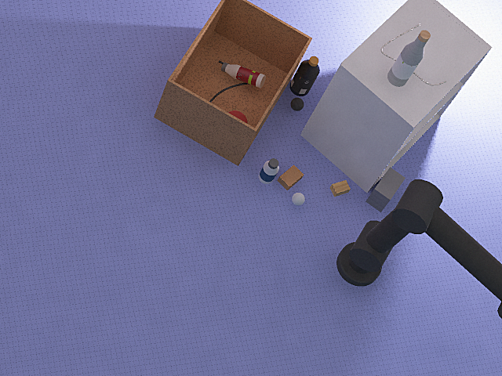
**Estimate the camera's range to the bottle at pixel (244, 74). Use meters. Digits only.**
4.27

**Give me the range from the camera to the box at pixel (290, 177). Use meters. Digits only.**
4.18

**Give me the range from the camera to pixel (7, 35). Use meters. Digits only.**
4.19

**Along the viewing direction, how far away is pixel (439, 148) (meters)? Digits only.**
4.40

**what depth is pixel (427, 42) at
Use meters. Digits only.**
4.04

